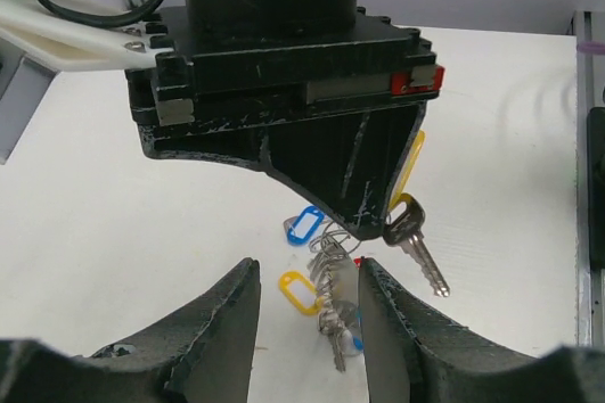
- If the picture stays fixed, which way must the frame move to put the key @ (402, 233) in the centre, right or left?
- right
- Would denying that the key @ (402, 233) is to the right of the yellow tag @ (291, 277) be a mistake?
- yes
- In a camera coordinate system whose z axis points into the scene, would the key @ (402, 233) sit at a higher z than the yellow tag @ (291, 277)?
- no
